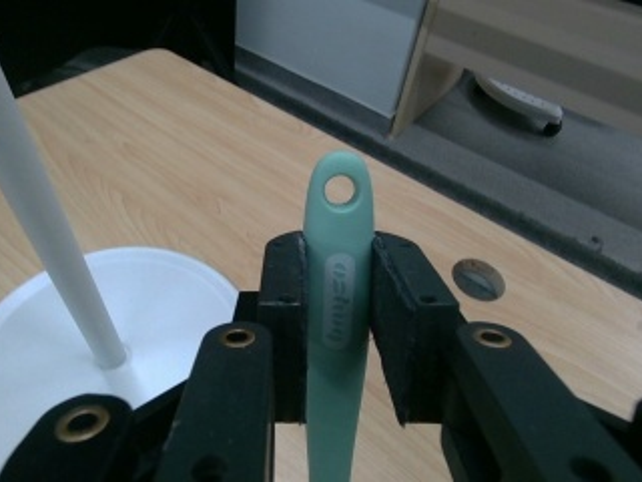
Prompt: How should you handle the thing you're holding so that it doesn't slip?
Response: Keep a firm, even grip on both sides of the handle and move it smoothly.

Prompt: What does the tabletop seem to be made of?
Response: Wood or wood-look laminate

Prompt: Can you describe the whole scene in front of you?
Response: A black two-fingered gripper is holding a pale green handle with a hole at its end, above a light wood-grain table. To the left is a round white base with a white pole rising from it. Beyond the table there is a grey floor, along with a pale panel and some wooden furniture.

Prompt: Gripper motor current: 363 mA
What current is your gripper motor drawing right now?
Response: 363 mA

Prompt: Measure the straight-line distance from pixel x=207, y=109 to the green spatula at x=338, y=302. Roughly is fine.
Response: 20 in.

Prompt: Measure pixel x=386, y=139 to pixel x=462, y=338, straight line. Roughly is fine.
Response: 64 in.

